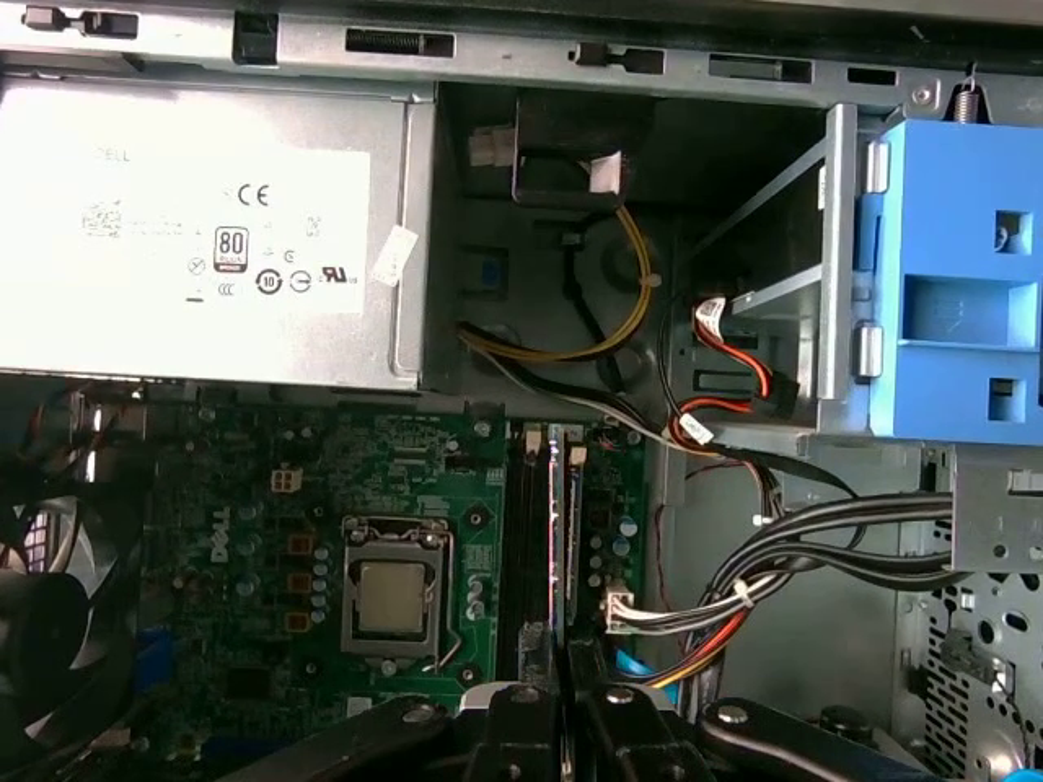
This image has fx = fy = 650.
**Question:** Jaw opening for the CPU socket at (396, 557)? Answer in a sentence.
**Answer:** For the CPU socket at (396, 557), the width is 4.6 cm.

